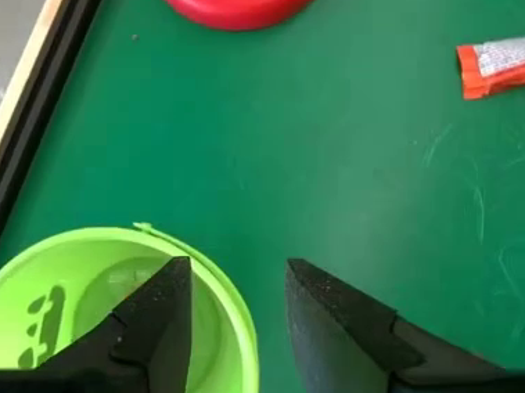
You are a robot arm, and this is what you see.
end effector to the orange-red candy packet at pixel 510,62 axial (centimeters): 23
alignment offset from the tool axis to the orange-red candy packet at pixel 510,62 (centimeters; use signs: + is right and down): (21, -4)
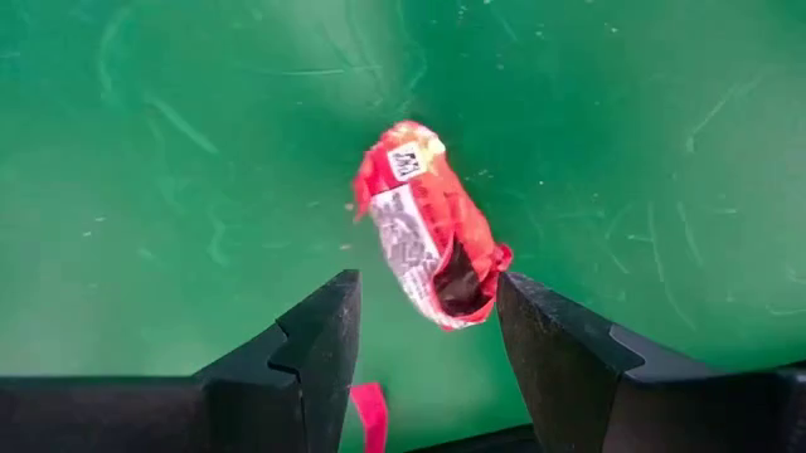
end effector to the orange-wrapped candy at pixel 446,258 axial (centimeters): 1
